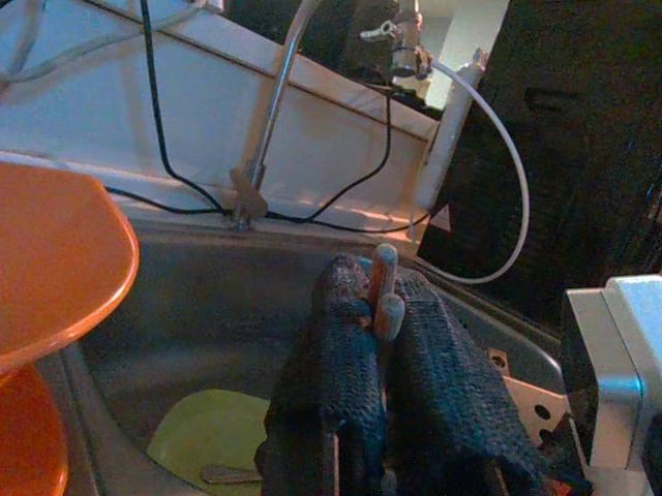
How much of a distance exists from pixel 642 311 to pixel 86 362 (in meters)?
0.267

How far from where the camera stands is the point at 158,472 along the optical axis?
7.29 inches

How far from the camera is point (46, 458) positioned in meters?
0.156

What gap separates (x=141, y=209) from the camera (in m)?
0.511

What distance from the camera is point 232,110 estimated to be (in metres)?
0.552

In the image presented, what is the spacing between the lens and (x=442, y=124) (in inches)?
27.82

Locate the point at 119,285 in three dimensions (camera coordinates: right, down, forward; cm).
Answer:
(-8.9, 1.4, 17.5)

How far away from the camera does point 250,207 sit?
539mm

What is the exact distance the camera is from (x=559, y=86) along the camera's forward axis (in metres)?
0.577

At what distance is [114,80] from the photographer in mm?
454

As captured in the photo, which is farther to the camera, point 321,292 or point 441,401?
point 321,292

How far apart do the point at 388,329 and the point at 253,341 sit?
0.547m

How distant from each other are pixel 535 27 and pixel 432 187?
0.278 metres

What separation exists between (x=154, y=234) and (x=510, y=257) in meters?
0.484

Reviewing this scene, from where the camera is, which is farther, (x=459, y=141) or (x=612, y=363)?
(x=459, y=141)

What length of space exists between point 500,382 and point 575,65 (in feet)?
2.122

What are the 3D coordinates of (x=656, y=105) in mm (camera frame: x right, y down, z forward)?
(389, -177, 494)

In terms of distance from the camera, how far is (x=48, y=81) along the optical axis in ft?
1.364

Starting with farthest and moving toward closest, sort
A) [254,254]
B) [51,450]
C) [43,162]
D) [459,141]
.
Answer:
[459,141] → [254,254] → [43,162] → [51,450]

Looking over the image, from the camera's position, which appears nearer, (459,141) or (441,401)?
(441,401)

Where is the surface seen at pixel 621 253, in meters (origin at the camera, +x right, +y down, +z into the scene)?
(0.373, 0.001, 0.533)

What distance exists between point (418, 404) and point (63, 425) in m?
0.197

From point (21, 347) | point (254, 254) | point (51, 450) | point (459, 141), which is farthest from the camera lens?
point (459, 141)
